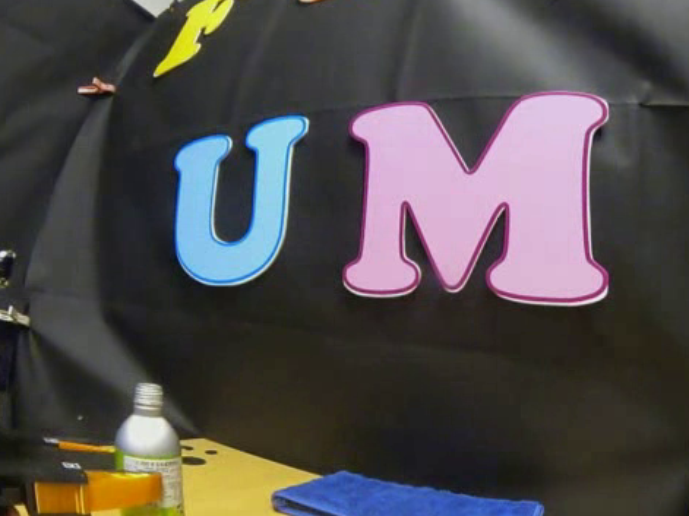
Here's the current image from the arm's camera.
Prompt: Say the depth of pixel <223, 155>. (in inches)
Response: 37.4 inches.

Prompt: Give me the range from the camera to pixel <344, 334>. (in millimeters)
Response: 732 millimeters.

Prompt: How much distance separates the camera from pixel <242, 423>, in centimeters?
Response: 86.2 centimeters.

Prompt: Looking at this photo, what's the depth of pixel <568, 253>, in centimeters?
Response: 53.5 centimeters.

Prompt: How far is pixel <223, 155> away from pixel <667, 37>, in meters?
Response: 0.828 meters.

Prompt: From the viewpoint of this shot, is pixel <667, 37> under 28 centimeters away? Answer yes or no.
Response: No.

